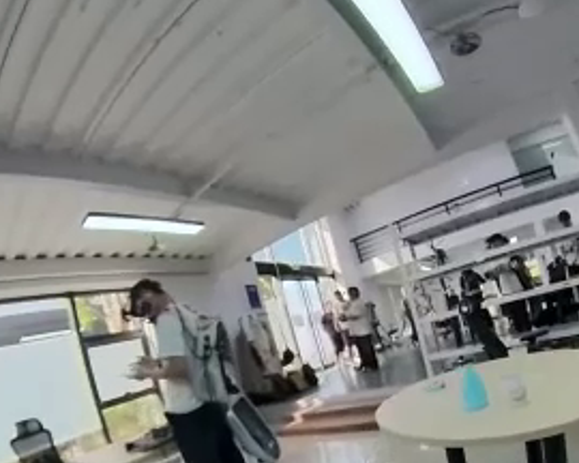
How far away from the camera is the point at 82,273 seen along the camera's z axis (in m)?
3.853

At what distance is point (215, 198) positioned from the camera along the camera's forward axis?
3389 millimetres

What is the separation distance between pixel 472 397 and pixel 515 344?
1.925 m

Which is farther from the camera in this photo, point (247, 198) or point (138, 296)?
point (247, 198)

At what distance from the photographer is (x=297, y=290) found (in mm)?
6198

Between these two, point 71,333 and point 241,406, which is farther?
point 71,333

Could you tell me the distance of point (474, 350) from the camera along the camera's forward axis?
243.2cm

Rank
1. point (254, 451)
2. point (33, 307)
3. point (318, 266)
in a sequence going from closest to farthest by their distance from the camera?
1. point (254, 451)
2. point (33, 307)
3. point (318, 266)

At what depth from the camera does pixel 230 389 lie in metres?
1.627

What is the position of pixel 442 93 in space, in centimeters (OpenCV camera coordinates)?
(130.2, -131.1, 282.9)

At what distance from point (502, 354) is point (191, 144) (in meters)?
2.926

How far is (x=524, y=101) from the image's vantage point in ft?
9.629

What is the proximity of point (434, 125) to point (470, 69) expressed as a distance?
79.3cm

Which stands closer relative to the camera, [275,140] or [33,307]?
[275,140]

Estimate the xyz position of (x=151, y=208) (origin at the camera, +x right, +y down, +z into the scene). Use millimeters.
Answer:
(-1473, -295, 3541)

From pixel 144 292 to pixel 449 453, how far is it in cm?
171.3

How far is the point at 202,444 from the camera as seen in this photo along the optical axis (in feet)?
4.561

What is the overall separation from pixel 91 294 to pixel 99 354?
0.821m

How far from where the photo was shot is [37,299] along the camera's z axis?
3.618 meters

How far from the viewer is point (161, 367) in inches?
59.71

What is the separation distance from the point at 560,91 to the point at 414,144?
63.11 inches

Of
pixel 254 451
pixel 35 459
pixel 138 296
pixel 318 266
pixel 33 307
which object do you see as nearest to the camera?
pixel 254 451

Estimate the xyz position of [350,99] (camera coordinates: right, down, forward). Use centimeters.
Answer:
(46.9, -109.1, 272.8)
